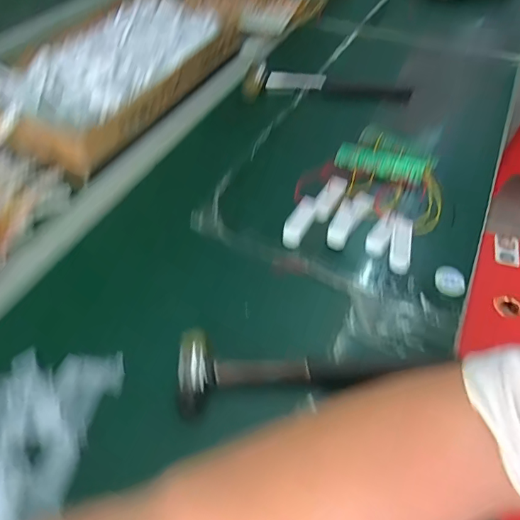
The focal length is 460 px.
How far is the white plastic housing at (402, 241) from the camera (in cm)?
49.1
